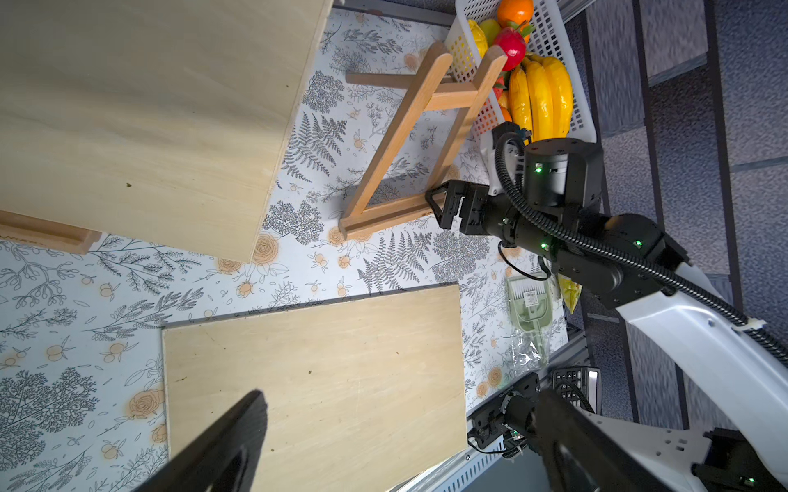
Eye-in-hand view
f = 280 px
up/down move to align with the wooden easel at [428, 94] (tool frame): Up: 8.8 cm
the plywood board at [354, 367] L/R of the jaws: Left
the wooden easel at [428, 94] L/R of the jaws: Right
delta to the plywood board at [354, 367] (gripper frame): Left: 6.8 cm, down: 26.9 cm, forward: 24.2 cm
